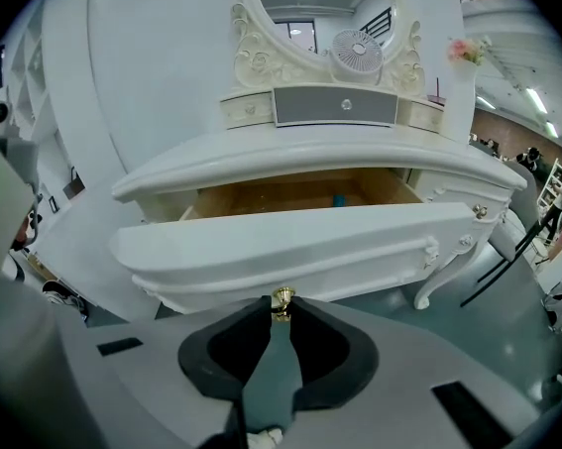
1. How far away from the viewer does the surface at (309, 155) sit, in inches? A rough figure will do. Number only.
5
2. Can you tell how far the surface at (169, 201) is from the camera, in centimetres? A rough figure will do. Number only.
21
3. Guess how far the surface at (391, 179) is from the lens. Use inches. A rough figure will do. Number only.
8
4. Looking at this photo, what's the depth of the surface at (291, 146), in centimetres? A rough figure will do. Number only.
14
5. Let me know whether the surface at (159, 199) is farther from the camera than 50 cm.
no
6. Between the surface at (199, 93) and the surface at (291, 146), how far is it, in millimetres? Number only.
535
